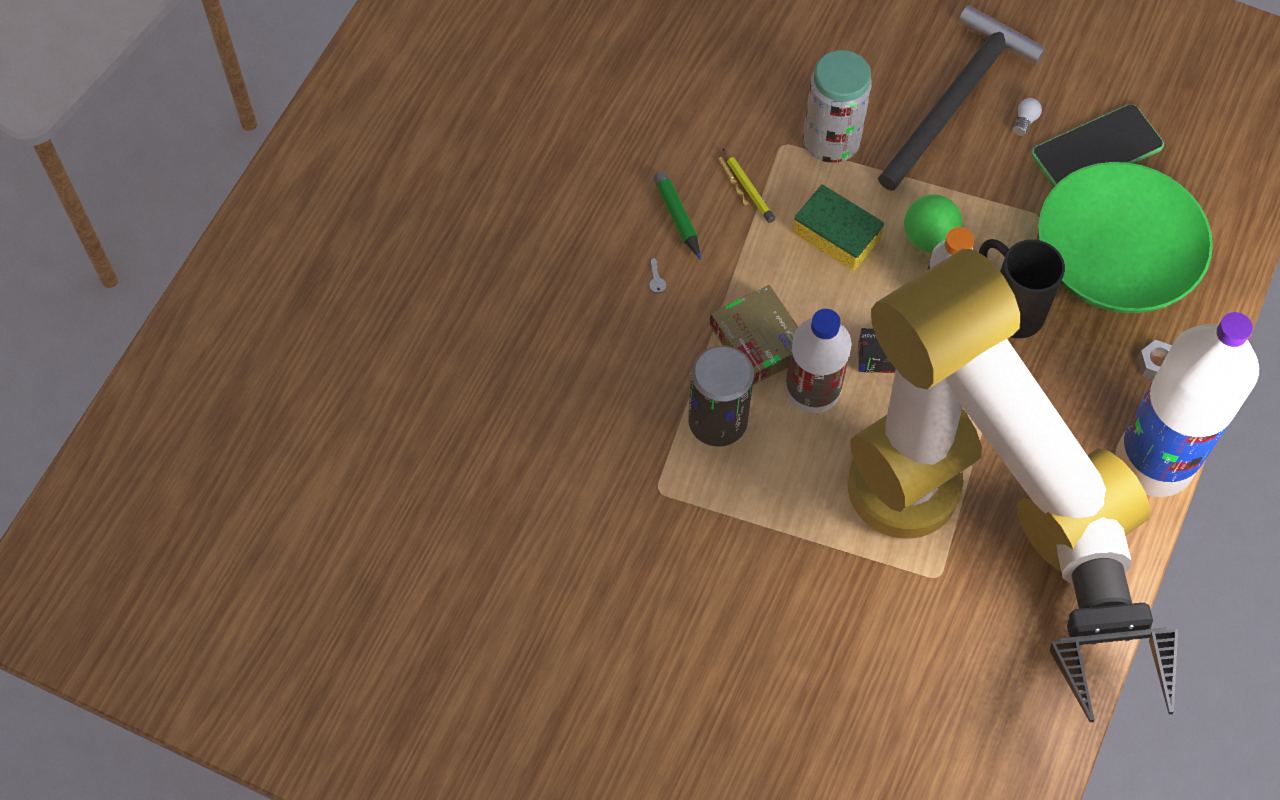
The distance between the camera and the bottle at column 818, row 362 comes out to 2.01 metres.
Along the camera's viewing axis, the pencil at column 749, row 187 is 2.23 metres out.
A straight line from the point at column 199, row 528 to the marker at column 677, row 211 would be 0.65 metres long.
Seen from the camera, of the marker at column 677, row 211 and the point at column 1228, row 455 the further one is the point at column 1228, row 455.
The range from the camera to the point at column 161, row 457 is 2.08 metres.
